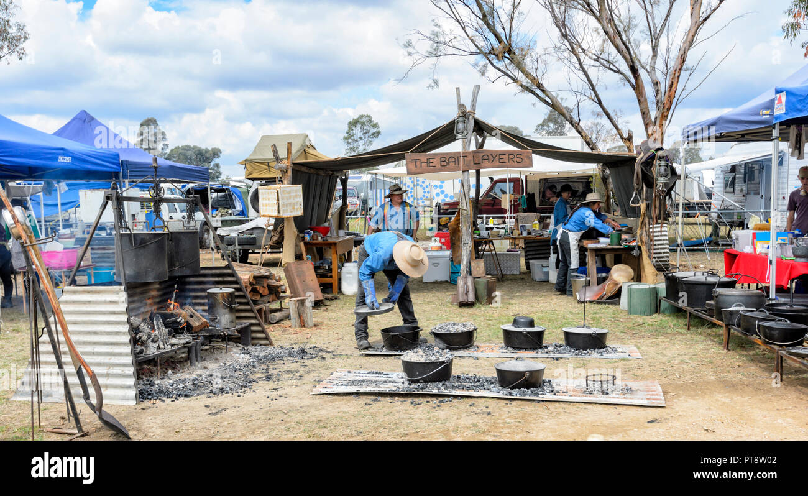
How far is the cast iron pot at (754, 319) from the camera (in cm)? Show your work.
Opposite edges: (739, 323), (777, 318)
Actual span ≈ 36.2 cm
Span in pixels = √((777 - 739)² + (323 - 318)²) = 38 px
Focal length ≈ 600 px
Distance = focal length · actual span / span in pixels = 600 · 36.2 / 38 = 571.6 cm
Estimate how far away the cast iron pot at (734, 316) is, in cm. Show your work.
Opposite edges: (721, 310), (755, 310)
Actual span ≈ 35.7 cm
Span in pixels = 755 - 721 = 34 px
Distance = focal length · actual span / span in pixels = 600 · 35.7 / 34 = 630.0 cm
